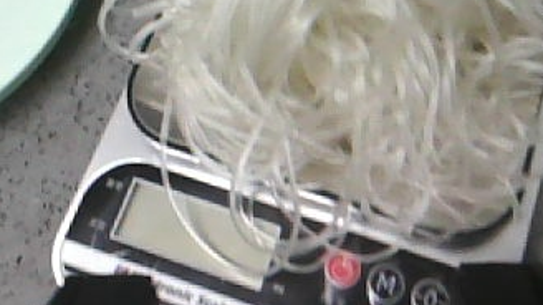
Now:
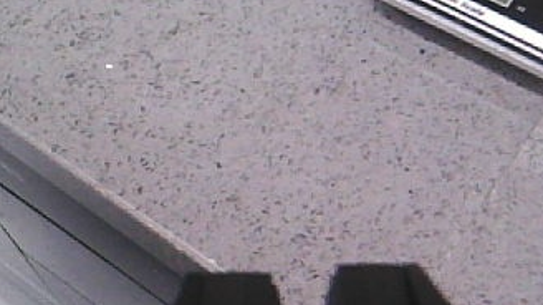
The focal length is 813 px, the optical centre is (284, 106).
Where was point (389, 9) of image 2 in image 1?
hidden
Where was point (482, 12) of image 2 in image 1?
out of view
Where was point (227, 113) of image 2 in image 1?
out of view
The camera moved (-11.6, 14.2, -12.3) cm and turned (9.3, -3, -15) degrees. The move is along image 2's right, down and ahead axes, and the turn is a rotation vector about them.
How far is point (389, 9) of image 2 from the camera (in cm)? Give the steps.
Same point in image 1: hidden, so can't triangulate
Estimated depth: about 39.8 cm
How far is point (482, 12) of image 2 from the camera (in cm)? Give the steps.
Same point in image 1: out of view, so can't triangulate
Estimated depth: about 36.8 cm
